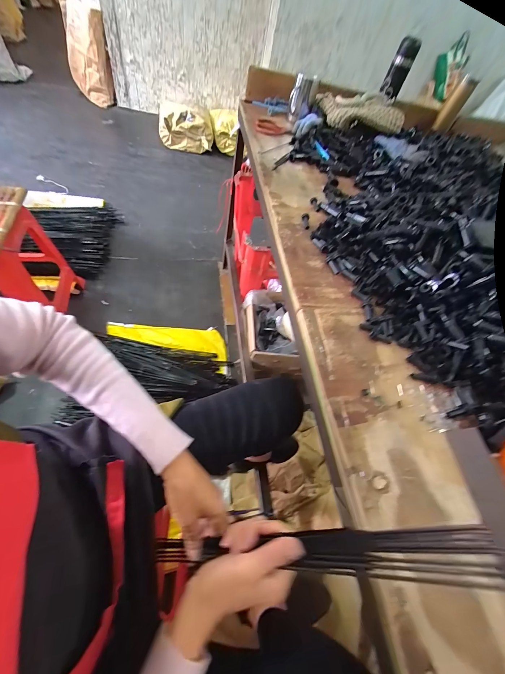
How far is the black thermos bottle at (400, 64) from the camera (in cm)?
88.6
